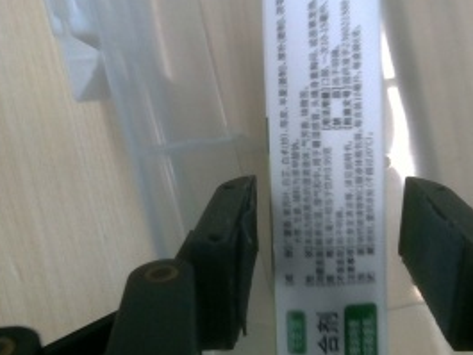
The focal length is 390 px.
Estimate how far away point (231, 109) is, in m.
0.188
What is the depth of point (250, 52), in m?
0.184
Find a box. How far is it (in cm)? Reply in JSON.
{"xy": [327, 188], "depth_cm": 8.9}
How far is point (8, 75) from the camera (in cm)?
18.7
